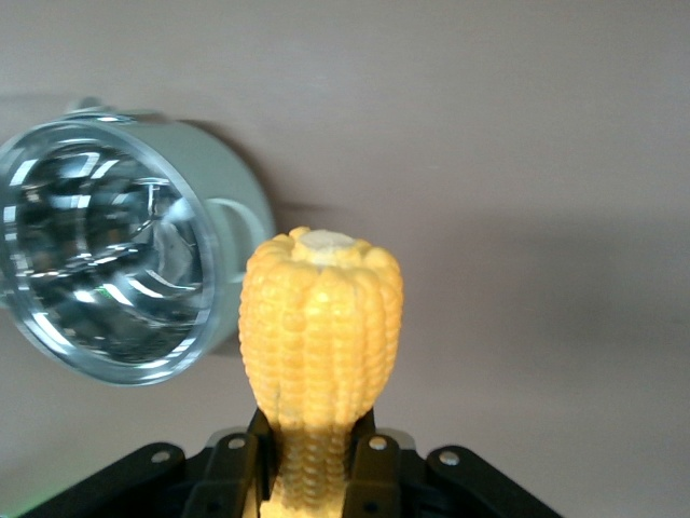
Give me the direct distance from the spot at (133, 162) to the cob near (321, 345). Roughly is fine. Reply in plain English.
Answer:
Approximately 0.34 m.
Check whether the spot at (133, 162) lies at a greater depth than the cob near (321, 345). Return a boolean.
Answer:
true
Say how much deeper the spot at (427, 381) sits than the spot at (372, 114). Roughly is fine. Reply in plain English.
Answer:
Around 0.06 m, I think.
